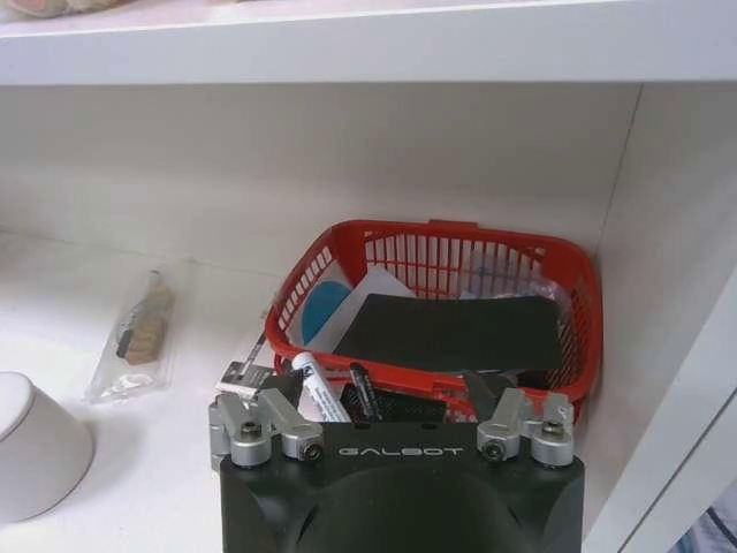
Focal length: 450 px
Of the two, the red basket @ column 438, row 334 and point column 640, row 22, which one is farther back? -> The red basket @ column 438, row 334 is more distant.
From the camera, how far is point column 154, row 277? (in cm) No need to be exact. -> Close to 60 centimeters.
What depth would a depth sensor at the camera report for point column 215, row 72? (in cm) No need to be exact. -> The depth is 15 centimeters.
